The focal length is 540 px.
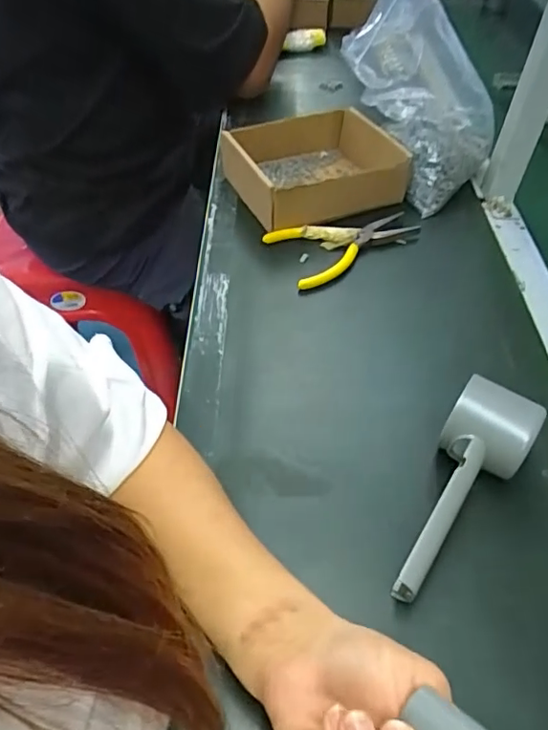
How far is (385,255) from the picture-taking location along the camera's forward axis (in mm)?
551

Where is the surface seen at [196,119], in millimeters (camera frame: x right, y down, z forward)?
(-110, -349, 787)

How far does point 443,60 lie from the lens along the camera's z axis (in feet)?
1.89

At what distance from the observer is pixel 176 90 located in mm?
742

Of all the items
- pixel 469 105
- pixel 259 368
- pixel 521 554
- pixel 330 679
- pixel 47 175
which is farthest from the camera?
pixel 47 175

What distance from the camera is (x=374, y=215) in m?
0.57

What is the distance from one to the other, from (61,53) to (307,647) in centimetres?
72.0

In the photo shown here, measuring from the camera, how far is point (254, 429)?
1.313ft

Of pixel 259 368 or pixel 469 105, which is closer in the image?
pixel 259 368

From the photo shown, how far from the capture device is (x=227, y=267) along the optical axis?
0.53 m

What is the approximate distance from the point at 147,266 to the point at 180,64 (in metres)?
0.32

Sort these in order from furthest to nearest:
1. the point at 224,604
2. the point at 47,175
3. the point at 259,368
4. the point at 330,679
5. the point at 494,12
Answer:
the point at 494,12 → the point at 47,175 → the point at 259,368 → the point at 224,604 → the point at 330,679

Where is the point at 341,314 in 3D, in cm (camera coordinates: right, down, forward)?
(6.3, -4.6, 49.9)

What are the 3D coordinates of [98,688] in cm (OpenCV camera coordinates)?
(-5.0, 9.3, 15.5)

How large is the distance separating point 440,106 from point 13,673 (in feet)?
2.14

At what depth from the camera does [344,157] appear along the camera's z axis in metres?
0.66

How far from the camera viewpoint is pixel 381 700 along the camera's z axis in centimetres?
21.0

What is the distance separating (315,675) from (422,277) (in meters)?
0.40

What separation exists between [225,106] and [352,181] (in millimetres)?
324

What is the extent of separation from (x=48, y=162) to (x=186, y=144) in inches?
8.08

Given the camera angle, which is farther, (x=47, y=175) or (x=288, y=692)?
(x=47, y=175)

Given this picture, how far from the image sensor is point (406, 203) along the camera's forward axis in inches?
24.00

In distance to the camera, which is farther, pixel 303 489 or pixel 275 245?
pixel 275 245
